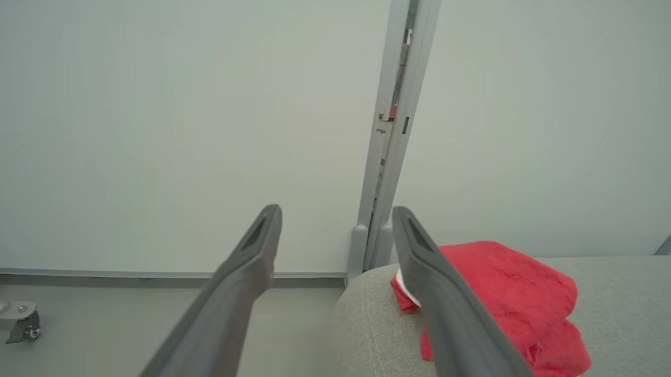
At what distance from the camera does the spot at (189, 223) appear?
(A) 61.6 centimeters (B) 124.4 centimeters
A
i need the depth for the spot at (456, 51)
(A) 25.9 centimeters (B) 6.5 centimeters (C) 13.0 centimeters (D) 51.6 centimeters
D
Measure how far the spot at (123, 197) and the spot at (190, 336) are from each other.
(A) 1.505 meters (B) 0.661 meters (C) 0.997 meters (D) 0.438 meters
B
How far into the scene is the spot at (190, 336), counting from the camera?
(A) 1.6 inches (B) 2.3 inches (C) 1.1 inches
B
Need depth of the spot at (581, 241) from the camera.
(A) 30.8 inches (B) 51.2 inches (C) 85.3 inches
A
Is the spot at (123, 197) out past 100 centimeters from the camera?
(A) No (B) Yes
A
